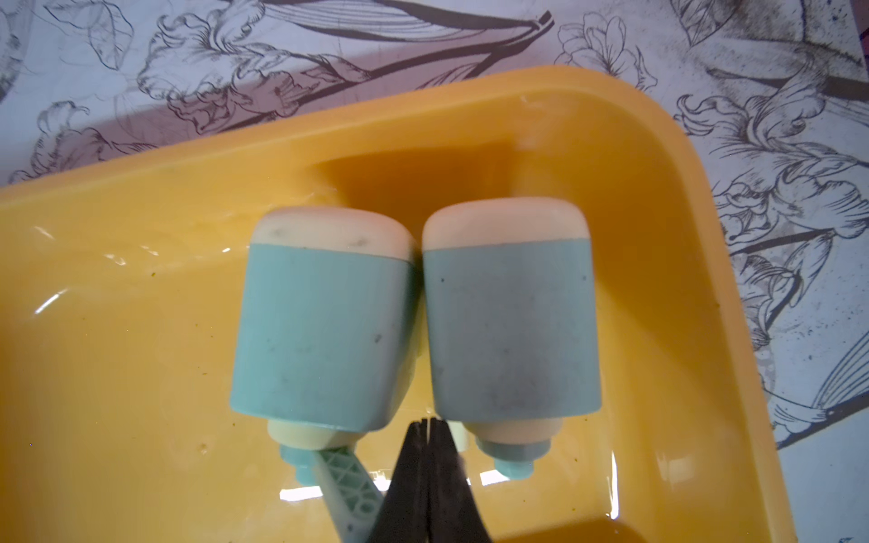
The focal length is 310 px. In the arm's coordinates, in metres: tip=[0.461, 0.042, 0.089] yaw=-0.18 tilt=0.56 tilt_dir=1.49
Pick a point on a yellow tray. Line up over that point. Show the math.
Yellow tray: pixel (131, 459)
Where the gripper would land: (436, 376)
Offset right in the picture ≈ -0.180 m
Offset up in the picture ≈ -0.049 m
Picture right, in the arm's axes = (cos(yaw), sin(yaw)) = (cos(-0.18), sin(-0.18)) = (0.984, -0.179)
Picture up, in the arm's axes = (-sin(yaw), cos(yaw)) = (0.179, 0.984)
Move = offset right × picture right + offset up × picture up = -0.180 × (0.984, -0.179) + (-0.049) × (0.179, 0.984) = (-0.186, -0.016) m
Goal = tip + move = (0.461, 0.042) + (-0.186, -0.016) = (0.275, 0.026) m
Length of the move = √((-0.186)² + (-0.016)²) = 0.187 m
Lined up before the move (within 0.02 m)? 0.187 ≥ 0.02, so no
